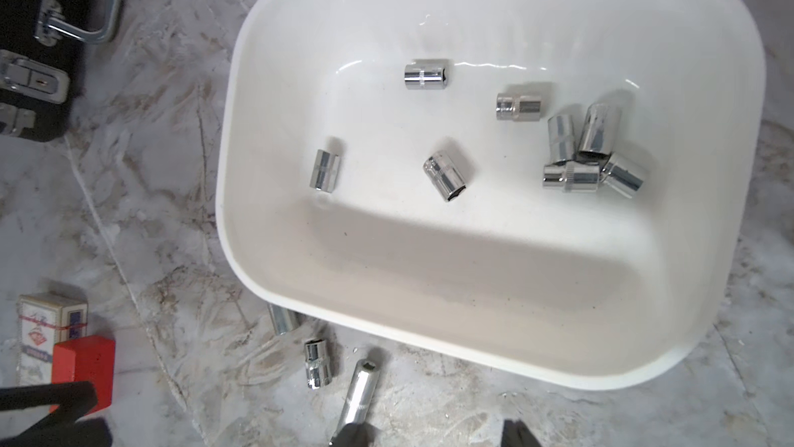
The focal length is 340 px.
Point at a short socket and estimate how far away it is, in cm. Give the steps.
Pixel: (521, 108)
Edge pixels: (496, 106), (541, 109)
Span in the image = sqrt((541 - 496)^2 + (109 - 106)^2) = 45 px
True span ≈ 2.7 cm
Distance = focal length * true span / span in the image = 340 * 2.7 / 45 = 20.4 cm
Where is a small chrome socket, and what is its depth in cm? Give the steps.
Pixel: (444, 175)
Edge pixels: (431, 155), (457, 195)
Span in the image = sqrt((457 - 431)^2 + (195 - 155)^2) = 48 px
True span ≈ 2.9 cm
Distance = focal length * true span / span in the image = 340 * 2.9 / 48 = 20.5 cm
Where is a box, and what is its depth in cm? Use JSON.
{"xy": [85, 356], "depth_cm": 29.2}
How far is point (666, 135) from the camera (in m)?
0.184
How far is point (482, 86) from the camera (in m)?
0.213
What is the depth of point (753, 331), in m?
0.180
